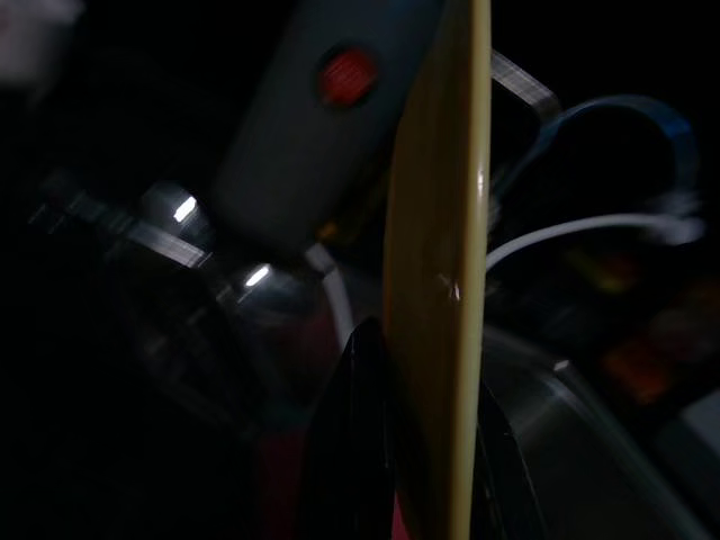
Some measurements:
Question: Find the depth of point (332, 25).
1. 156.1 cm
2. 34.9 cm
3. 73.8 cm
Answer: 2

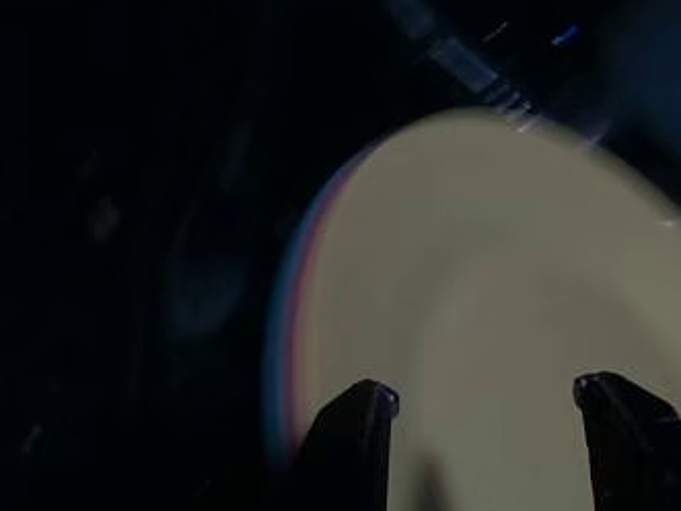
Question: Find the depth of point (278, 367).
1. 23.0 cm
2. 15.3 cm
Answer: 2

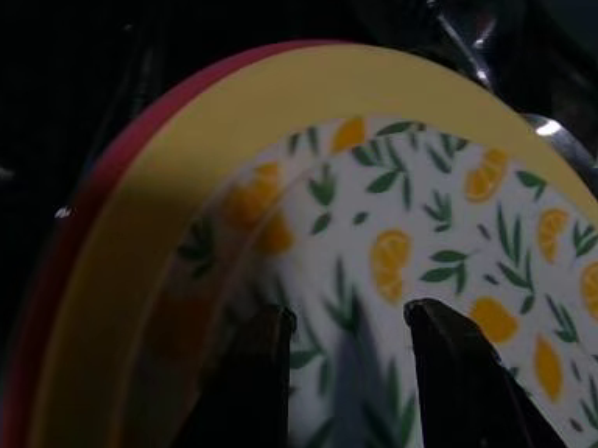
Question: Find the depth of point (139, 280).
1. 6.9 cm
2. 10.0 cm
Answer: 2

